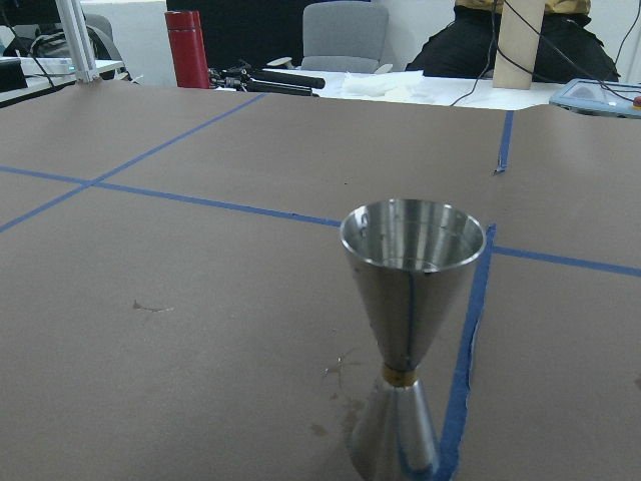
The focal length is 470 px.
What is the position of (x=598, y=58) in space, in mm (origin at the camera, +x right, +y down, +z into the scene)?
(794, -529, 1327)

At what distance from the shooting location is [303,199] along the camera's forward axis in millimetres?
448

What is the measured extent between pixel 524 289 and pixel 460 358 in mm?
87

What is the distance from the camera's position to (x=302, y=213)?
42.4cm

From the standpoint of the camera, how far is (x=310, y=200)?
0.446 meters

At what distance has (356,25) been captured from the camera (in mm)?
2220

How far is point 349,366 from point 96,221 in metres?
0.286

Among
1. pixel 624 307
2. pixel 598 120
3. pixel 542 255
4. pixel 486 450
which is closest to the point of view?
pixel 486 450

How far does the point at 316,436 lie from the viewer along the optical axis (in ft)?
0.735

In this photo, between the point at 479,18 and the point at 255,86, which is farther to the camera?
the point at 479,18

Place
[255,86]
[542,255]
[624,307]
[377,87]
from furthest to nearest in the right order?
[377,87] > [255,86] > [542,255] > [624,307]

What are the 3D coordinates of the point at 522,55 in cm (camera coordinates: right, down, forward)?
(50.1, -46.7, 115.7)

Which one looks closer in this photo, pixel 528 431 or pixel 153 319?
pixel 528 431

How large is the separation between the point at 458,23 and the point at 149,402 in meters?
1.553

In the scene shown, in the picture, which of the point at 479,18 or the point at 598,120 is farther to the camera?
the point at 479,18

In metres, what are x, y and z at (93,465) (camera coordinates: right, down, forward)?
(-0.105, 0.103, 0.214)

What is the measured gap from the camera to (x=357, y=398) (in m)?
0.243

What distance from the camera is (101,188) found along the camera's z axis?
0.486 meters

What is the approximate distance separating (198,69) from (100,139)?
0.351m

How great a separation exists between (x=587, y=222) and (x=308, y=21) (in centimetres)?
218.7

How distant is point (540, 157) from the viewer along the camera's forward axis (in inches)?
20.54

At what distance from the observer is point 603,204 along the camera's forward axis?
1.382 feet

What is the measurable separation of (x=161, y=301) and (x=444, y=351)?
18.8 centimetres
